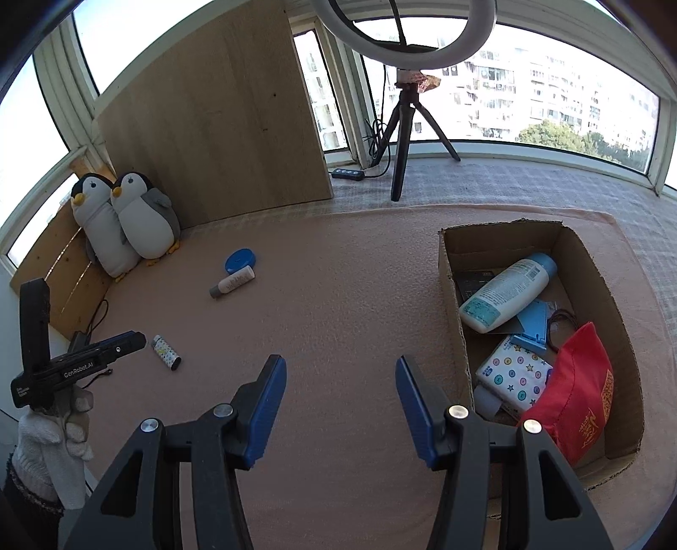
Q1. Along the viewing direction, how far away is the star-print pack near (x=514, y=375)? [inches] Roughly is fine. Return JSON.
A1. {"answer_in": 7}

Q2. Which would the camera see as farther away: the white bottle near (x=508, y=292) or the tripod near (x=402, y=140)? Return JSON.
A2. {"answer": "tripod"}

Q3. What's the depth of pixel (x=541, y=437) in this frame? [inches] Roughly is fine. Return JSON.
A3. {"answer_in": 2}

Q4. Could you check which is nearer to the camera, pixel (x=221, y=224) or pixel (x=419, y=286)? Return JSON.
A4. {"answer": "pixel (x=419, y=286)"}

